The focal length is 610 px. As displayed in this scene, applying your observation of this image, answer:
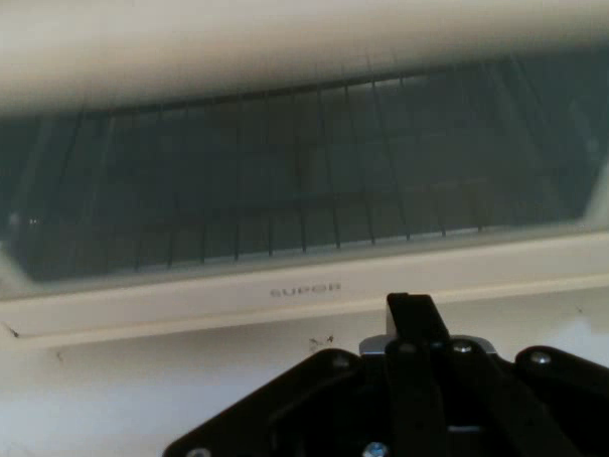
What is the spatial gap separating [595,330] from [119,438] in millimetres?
313

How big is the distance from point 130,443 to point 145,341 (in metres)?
0.075

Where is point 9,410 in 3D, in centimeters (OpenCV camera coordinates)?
(-20.0, 12.3, 41.6)

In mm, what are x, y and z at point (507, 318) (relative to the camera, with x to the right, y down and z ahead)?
(136, 61, 413)

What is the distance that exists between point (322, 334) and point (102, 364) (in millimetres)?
156

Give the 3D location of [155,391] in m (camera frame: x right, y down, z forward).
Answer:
(-0.100, 0.109, 0.412)

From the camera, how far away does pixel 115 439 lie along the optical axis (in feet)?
1.291

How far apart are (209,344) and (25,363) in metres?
0.134

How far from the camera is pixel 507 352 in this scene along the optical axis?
15.53 inches

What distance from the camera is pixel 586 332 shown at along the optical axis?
39.8 centimetres

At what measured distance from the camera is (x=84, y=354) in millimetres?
439

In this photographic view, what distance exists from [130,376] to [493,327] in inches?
9.80

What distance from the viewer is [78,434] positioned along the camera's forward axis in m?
0.398

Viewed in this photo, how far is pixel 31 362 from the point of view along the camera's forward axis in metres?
0.440

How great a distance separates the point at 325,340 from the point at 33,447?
200 mm

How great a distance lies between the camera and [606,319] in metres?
0.403

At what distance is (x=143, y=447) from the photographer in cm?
38.7

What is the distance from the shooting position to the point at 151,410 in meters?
0.403
